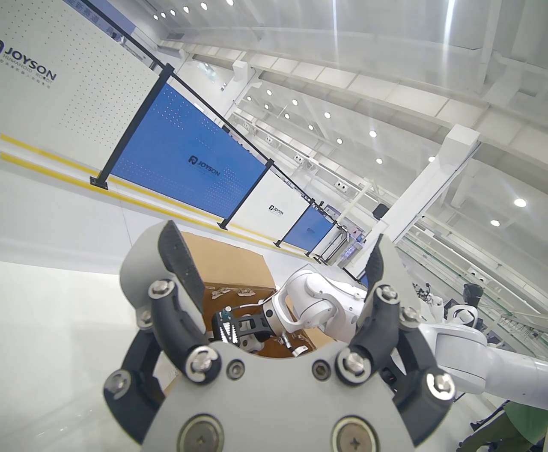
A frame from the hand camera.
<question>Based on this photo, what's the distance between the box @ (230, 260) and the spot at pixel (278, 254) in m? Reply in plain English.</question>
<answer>Straight line: 3.26 metres.</answer>
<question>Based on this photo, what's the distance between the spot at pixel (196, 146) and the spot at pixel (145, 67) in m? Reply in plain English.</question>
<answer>Straight line: 0.72 metres.</answer>
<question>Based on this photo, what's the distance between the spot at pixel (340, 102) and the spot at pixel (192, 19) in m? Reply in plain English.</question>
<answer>Straight line: 7.55 metres.</answer>
